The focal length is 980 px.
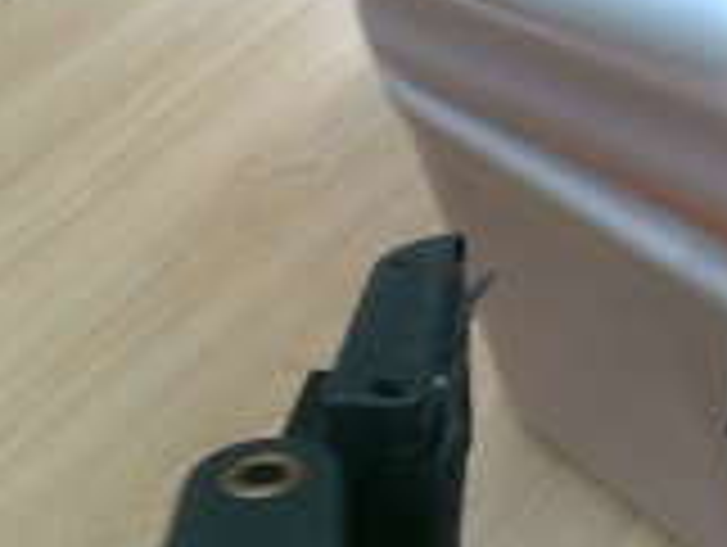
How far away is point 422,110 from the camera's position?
177 millimetres

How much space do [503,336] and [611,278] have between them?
0.187 feet

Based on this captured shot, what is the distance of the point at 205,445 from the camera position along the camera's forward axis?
0.892 ft

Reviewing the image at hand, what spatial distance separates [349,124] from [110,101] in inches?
3.62

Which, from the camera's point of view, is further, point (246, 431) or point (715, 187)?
point (246, 431)

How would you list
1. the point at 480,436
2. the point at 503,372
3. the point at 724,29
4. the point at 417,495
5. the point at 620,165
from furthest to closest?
the point at 480,436 > the point at 503,372 > the point at 620,165 > the point at 724,29 > the point at 417,495

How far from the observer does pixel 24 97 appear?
0.373 meters

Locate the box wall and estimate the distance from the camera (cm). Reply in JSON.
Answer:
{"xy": [611, 332], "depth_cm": 17.6}

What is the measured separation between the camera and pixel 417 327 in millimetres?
85

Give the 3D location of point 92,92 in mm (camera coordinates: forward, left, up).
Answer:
(366, 95, 65)

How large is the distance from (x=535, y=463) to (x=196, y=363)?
102 millimetres

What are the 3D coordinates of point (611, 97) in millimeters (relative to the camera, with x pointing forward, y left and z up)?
(139, -36, 26)

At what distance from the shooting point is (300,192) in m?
0.315

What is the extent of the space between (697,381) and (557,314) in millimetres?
33

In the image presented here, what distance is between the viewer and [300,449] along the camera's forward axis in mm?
74

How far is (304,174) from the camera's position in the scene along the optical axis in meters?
0.319

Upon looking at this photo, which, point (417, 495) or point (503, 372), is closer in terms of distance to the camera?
point (417, 495)

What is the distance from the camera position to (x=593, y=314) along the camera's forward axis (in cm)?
17.7
